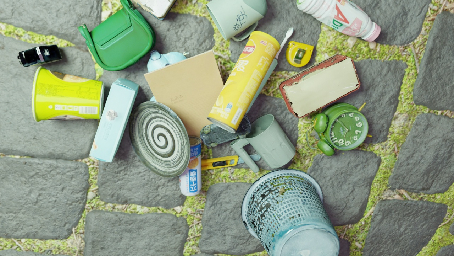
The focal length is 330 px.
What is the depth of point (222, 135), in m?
0.734
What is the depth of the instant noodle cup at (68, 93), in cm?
67.7
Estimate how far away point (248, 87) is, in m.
0.660
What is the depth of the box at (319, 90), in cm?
74.8
